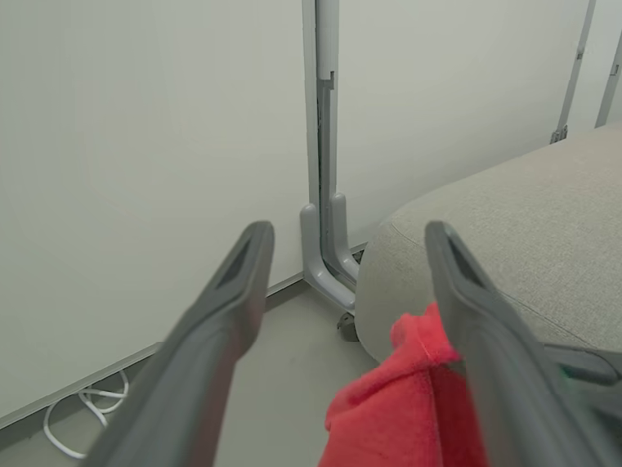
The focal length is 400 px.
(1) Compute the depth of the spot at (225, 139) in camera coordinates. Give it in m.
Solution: 0.671 metres
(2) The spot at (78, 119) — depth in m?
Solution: 0.541 metres
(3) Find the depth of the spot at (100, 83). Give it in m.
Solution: 0.536 metres
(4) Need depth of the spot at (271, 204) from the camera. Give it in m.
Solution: 0.781 metres
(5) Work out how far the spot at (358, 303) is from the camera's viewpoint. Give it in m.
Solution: 0.654 metres
